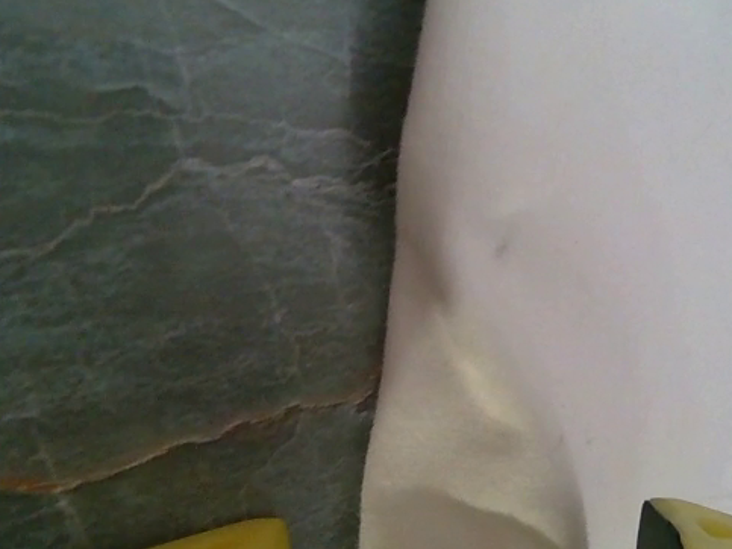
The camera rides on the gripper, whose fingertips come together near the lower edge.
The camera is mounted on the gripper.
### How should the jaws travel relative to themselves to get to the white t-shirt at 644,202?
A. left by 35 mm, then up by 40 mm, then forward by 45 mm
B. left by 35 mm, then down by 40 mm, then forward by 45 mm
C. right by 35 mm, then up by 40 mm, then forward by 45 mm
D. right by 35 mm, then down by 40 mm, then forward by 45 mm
C

